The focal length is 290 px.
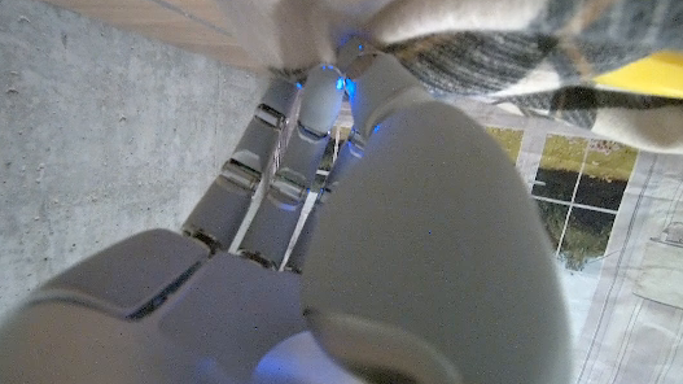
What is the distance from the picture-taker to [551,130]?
0.637 metres

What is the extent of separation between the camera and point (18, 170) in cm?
38.2

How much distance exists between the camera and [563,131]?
2.065 feet

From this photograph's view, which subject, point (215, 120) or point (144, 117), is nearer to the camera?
point (144, 117)

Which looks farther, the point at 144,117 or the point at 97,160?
the point at 144,117

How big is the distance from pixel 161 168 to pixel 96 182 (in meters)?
0.124

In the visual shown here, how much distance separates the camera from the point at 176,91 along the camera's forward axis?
0.593m

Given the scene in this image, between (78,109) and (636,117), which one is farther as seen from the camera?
(78,109)

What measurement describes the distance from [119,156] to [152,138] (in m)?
0.071

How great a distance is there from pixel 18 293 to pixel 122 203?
188mm

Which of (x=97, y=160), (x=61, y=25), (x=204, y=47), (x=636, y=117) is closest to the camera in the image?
(x=636, y=117)

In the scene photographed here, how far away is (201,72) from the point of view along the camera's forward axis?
64.1 centimetres

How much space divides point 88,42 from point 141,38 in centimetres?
9.2

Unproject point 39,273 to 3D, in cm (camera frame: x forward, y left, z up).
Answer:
(42.5, 47.7, -11.8)

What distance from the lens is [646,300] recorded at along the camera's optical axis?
598mm

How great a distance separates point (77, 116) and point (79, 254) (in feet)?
0.719

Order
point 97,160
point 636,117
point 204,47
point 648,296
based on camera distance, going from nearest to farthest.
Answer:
point 636,117 → point 97,160 → point 204,47 → point 648,296

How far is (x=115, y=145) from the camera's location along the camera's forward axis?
49.9 centimetres

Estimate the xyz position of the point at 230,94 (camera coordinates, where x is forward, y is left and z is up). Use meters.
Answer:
(0.735, 0.289, 0.232)

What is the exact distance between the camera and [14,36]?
357 mm

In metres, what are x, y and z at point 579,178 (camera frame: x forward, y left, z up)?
(0.625, -0.490, 0.025)

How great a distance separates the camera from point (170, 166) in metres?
0.613

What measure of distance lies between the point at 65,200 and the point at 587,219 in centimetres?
97.1
